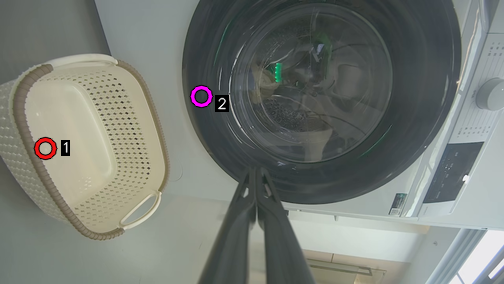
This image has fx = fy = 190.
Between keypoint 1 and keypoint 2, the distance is 29.1 cm.
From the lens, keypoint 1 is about 32.6 cm away.
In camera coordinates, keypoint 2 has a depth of 35.2 cm.
